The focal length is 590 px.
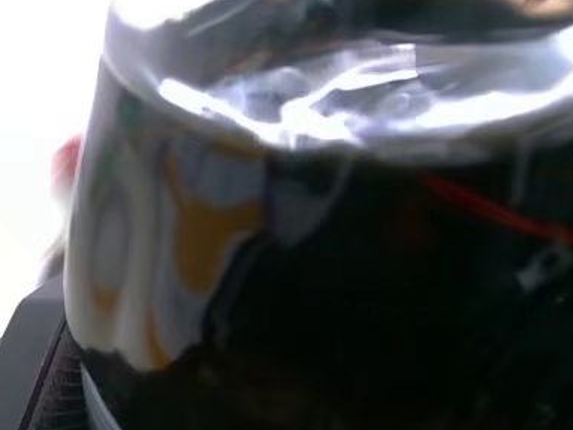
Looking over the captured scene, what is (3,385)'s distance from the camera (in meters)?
0.061

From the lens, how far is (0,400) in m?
0.060

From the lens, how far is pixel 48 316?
70mm

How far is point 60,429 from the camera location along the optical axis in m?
0.062
